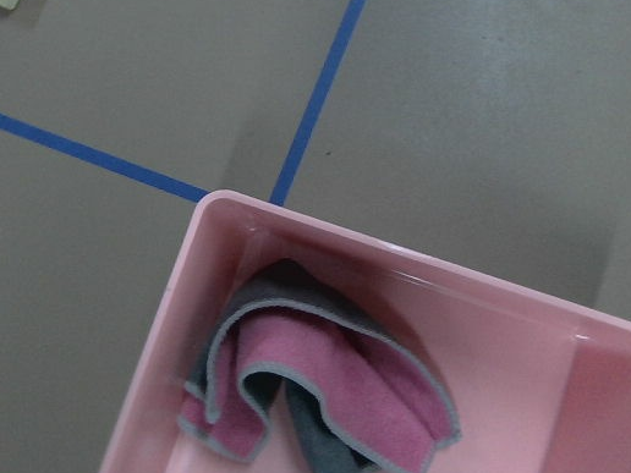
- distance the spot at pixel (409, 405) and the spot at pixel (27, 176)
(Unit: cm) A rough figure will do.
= 30
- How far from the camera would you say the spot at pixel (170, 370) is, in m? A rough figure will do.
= 0.31
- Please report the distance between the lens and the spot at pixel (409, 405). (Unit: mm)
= 347
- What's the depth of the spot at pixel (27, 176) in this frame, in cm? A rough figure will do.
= 39
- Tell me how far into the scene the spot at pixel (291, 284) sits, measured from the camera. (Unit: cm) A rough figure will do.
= 34
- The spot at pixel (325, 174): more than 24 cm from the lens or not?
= Yes
